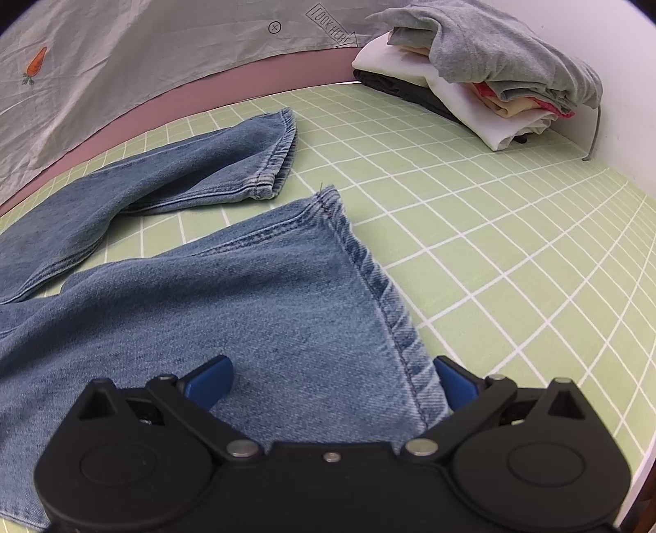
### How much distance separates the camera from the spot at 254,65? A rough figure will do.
439 mm

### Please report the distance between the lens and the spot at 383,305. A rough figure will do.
171 mm

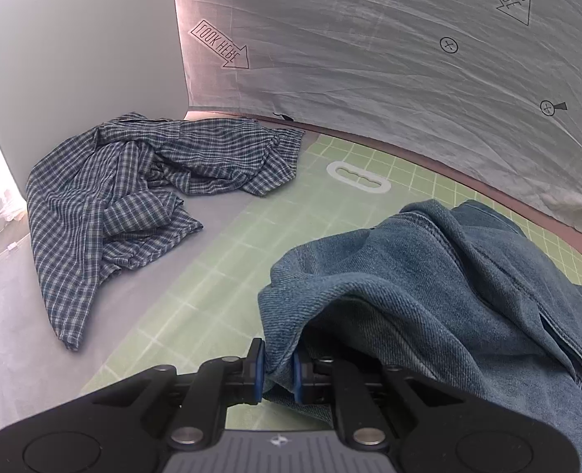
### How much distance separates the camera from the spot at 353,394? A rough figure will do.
75 mm

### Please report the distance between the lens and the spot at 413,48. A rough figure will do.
403 mm

